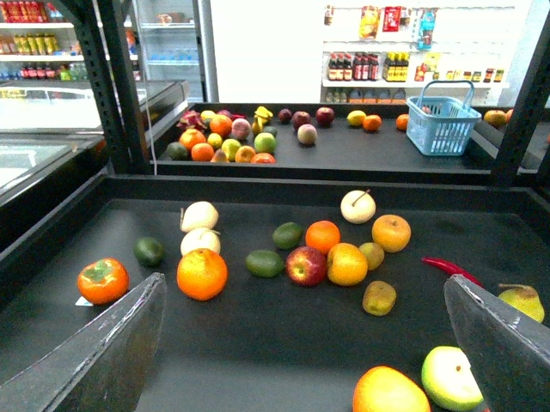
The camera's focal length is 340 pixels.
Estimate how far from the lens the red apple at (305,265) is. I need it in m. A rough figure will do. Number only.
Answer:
0.67
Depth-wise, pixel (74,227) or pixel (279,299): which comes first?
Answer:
pixel (279,299)
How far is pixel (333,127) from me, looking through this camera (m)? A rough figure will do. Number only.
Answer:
1.57
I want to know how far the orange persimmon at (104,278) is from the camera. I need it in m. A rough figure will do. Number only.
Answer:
0.63
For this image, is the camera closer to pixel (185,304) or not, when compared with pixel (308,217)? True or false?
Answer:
true
